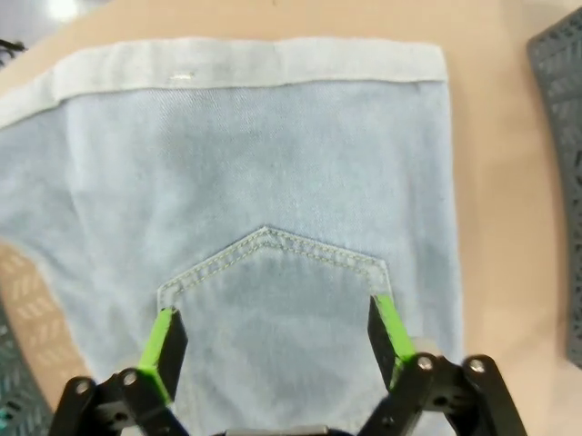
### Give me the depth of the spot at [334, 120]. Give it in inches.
6.1 in

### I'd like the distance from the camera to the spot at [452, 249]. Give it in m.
0.153 m

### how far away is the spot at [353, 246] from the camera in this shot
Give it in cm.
16.1 cm

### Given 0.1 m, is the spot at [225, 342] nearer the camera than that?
no

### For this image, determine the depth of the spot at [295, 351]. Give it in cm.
16.2 cm

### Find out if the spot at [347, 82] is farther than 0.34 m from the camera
no

